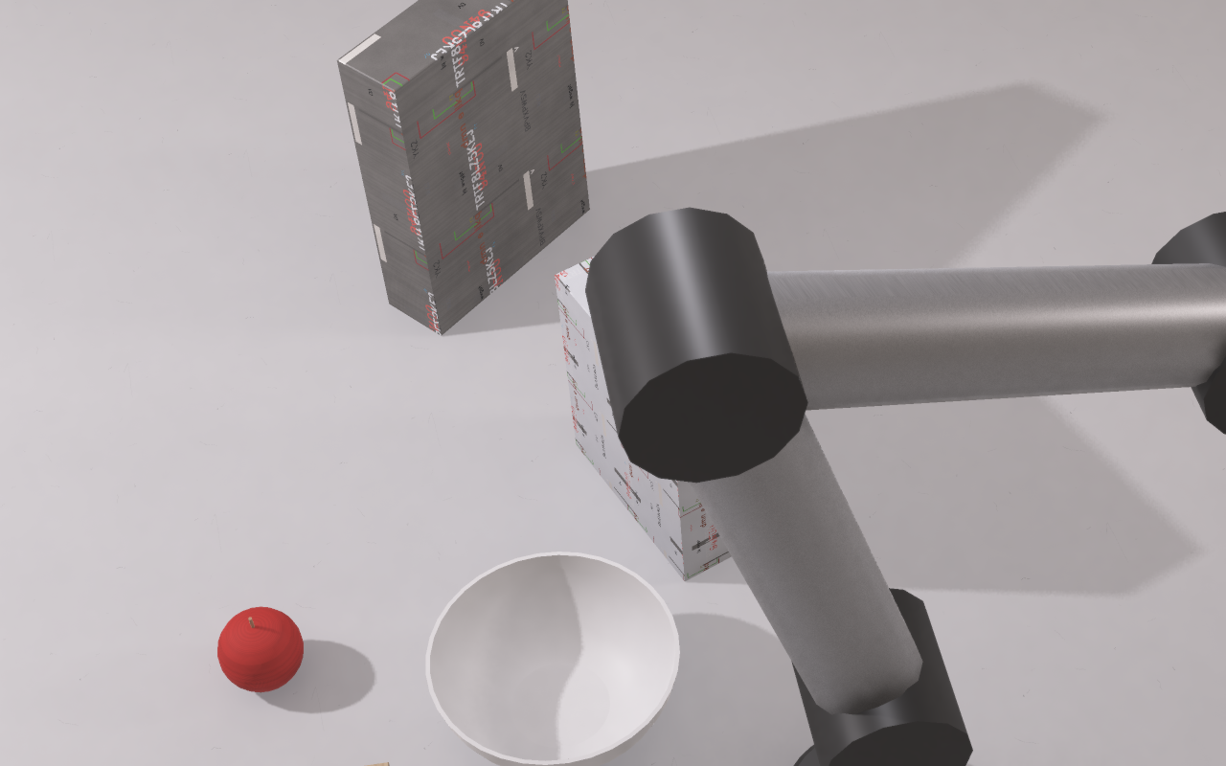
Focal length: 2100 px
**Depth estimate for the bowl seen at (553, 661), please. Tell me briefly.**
1.49 meters from the camera.

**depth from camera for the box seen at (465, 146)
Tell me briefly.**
1.62 meters, roughly.

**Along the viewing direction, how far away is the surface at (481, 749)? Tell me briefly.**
Roughly 1.38 meters.

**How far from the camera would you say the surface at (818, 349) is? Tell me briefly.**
The camera is 1.01 meters from the surface at (818, 349).

